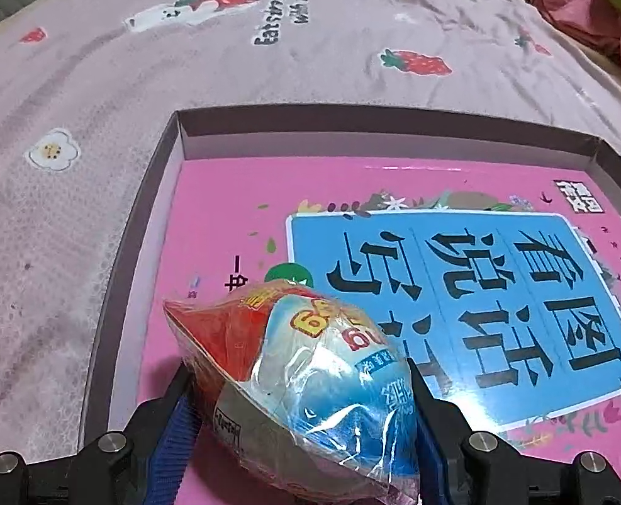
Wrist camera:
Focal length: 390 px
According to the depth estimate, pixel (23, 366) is 124mm from the camera.
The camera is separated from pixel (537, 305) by 157mm.
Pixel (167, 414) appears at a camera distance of 80mm.
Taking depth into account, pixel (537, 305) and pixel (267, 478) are 141mm apart.
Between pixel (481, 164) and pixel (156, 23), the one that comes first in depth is pixel (481, 164).
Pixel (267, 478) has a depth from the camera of 82mm.
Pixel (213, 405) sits 85mm from the camera.
